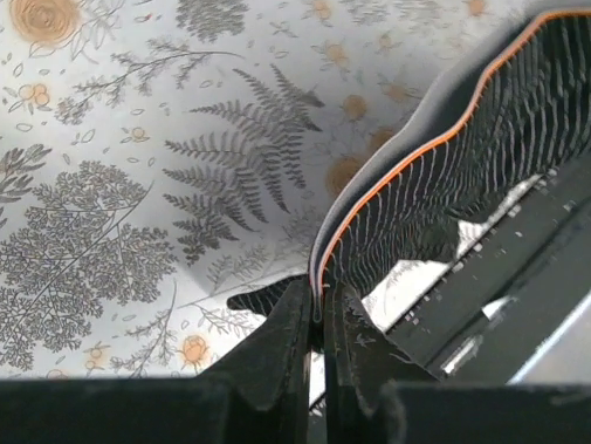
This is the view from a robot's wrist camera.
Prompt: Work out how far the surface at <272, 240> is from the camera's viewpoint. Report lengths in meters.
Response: The surface at <272, 240> appears at a camera distance of 0.387 m.

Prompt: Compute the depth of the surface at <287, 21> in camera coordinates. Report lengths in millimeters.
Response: The distance from the camera to the surface at <287, 21> is 376 mm.

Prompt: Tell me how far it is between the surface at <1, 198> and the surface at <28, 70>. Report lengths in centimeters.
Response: The surface at <1, 198> and the surface at <28, 70> are 8.5 cm apart.

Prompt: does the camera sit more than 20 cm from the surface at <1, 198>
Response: yes

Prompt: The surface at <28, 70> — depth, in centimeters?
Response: The camera sees the surface at <28, 70> at a depth of 34.1 cm.

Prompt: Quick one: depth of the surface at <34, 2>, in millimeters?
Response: The surface at <34, 2> has a depth from the camera of 338 mm.

